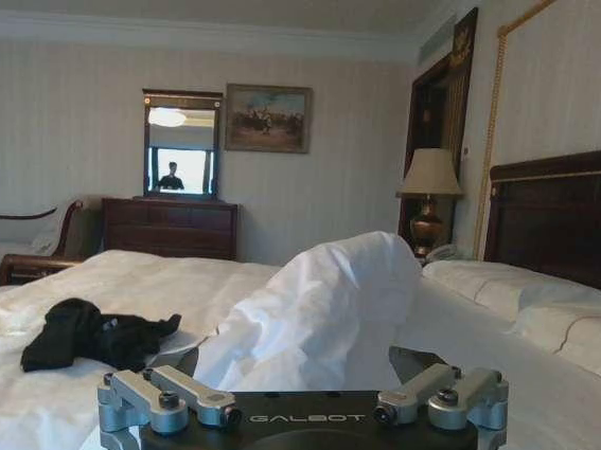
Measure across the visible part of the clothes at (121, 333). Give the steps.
Real size ≈ 26.7 cm
Edge pixels: (37, 335), (171, 333)
Size in pixels = sqrt((171 - 37)^2 + (335 - 333)^2) = 134 px
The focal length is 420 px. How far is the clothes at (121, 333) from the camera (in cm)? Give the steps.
Distance from the camera = focal length * real size / size in pixels = 420 * 26.7 / 134 = 83.7 cm
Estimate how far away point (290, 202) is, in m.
4.075
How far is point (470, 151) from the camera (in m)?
2.724
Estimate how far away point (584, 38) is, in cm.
178.5
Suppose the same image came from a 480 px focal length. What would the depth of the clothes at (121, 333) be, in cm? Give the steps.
Distance from the camera = focal length * real size / size in pixels = 480 * 26.7 / 134 = 95.6 cm
